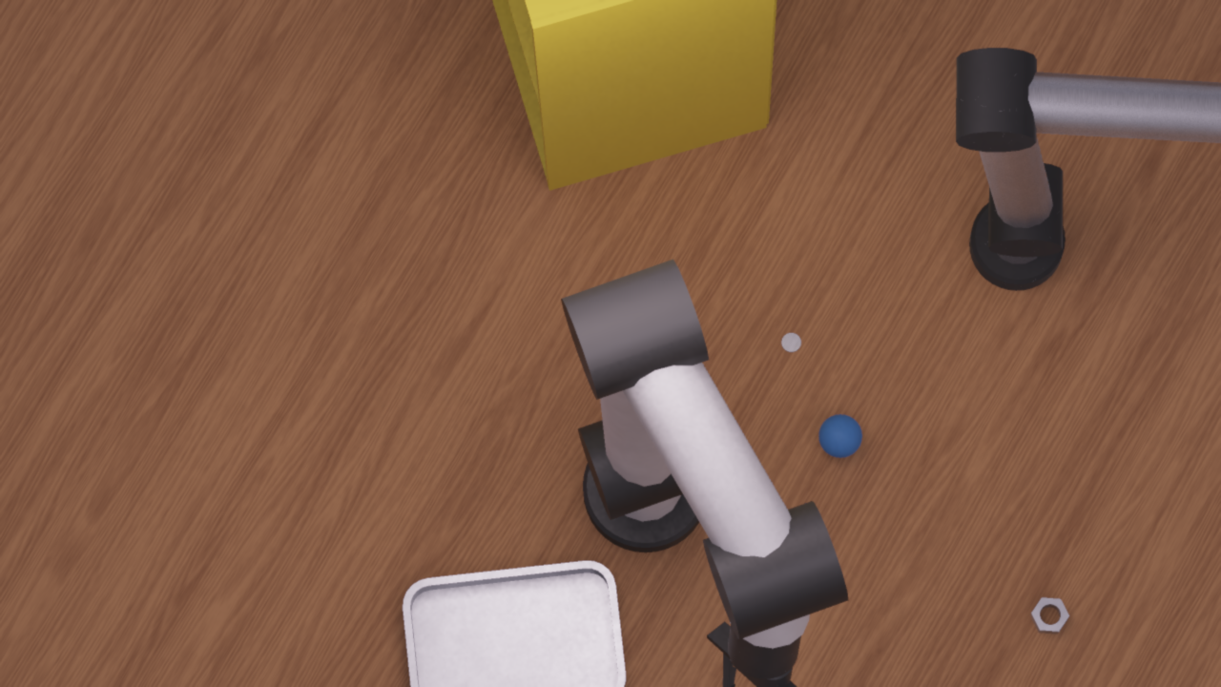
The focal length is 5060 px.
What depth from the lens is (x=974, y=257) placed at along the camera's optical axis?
196.73 inches

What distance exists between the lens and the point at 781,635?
4.44m

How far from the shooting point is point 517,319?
5016 millimetres

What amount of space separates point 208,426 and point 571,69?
0.60 metres

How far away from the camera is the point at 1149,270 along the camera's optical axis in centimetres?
501.8

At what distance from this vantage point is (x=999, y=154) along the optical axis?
4578 millimetres

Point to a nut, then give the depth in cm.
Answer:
[1044, 626], 492.4 cm

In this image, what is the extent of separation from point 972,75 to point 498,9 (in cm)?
74.8

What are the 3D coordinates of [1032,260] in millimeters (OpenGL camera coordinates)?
(416, 82, -4985)

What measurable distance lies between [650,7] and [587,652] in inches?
28.87

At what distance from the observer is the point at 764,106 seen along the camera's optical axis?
4.97 metres

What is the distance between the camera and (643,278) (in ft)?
14.15

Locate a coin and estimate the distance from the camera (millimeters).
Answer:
(791, 343), 5005 millimeters

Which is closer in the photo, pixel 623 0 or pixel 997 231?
pixel 623 0

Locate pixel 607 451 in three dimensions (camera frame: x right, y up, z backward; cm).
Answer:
(-0.3, -10.1, -473.6)

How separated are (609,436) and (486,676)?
0.40 meters

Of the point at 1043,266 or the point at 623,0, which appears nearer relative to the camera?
the point at 623,0

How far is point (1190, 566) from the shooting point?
4953mm
